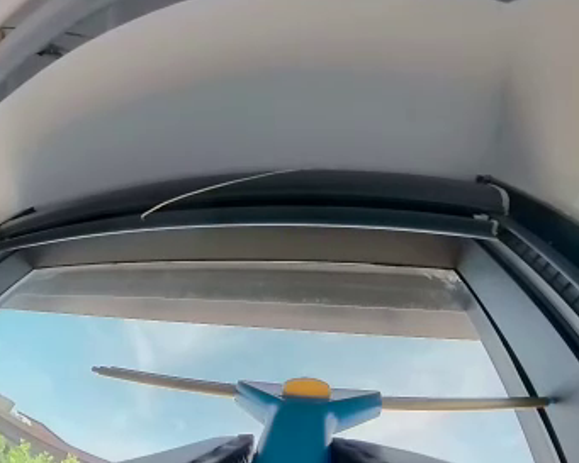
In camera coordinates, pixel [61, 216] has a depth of 12.8 in.
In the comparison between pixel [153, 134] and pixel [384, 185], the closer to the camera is pixel [384, 185].
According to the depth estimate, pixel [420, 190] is 10.4 in from the camera.
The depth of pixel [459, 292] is 11.1 in.
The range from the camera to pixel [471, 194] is 10.2 in.
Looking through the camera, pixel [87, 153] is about 16.2 in away.
